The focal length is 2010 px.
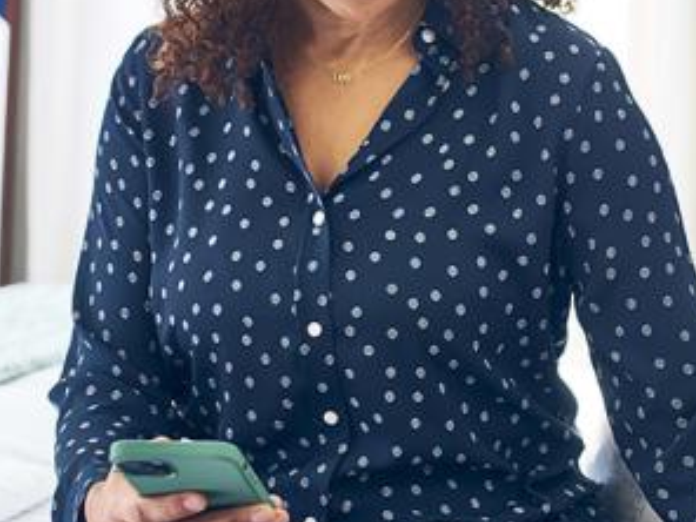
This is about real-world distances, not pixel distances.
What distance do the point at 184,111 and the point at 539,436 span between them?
1.26ft

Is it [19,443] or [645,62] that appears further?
[645,62]

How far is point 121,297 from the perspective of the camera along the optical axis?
5.27 feet

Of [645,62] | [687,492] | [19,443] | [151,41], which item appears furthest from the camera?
[645,62]

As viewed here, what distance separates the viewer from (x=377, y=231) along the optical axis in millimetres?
1496

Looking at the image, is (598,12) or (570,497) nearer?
(570,497)

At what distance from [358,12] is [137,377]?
339 millimetres

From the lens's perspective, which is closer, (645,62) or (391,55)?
(391,55)

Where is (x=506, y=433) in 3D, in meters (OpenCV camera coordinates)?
(0.12, 0.13, 1.50)

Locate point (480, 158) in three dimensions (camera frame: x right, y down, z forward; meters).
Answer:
(0.10, -0.08, 1.50)

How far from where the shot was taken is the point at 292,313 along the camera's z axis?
1493 mm

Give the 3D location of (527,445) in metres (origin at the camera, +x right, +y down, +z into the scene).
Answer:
(0.13, 0.14, 1.51)

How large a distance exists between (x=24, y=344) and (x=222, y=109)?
1.16 metres

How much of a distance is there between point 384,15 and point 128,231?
27 centimetres

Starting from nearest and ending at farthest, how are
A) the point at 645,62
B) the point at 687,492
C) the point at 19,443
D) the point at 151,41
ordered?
the point at 687,492 < the point at 151,41 < the point at 19,443 < the point at 645,62

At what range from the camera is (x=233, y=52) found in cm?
159

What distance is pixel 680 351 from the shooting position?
1409 millimetres

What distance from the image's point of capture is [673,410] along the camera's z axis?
4.62ft

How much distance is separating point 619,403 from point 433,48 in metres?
0.31

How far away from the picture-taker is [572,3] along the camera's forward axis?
5.41ft

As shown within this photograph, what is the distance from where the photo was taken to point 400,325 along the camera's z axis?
1.47 meters

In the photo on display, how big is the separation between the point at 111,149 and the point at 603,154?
42cm

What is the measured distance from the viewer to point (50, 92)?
4640 mm
